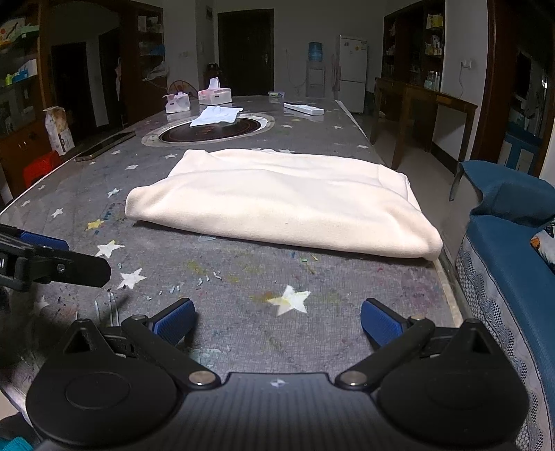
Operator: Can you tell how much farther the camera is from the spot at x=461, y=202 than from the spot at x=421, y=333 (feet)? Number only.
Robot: 2.8
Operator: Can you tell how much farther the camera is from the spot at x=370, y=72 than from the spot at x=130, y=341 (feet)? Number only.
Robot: 12.1
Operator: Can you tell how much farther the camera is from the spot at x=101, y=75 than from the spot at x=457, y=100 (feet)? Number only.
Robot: 5.1
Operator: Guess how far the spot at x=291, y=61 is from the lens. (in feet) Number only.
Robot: 12.9
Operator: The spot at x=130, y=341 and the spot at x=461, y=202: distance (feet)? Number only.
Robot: 4.1
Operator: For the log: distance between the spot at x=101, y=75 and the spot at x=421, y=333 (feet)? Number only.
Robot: 17.7
